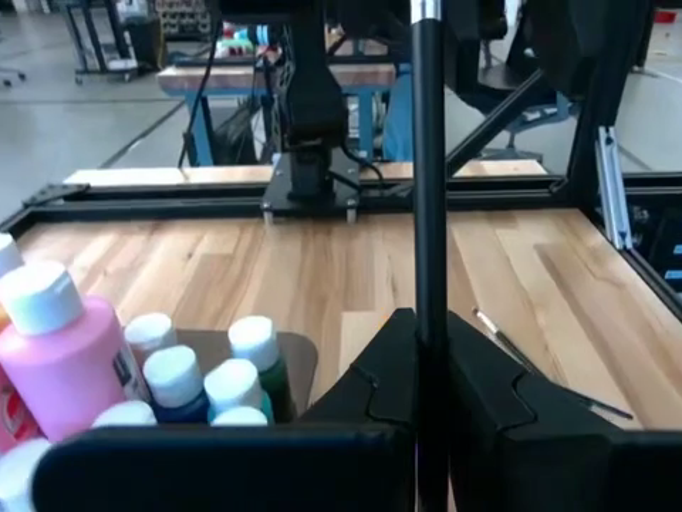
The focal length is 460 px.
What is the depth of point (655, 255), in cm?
65.6
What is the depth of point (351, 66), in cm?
156.9
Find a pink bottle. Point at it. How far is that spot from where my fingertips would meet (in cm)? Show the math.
Where the fingertips would meet: pixel (426, 340), depth ≈ 11.0 cm
Pink bottle: pixel (63, 353), depth ≈ 20.2 cm
Ahead = object depth - fingertip depth = 20.2 - 11.0 = 9.2 cm
Right of the fingertips ≈ -15.2 cm
Down from the fingertips ≈ 2.2 cm
Straight-line distance = √(ahead² + right² + down²) = √(9.2² + (-15.2)² + 2.2²) = 17.9 cm
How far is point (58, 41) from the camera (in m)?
5.400
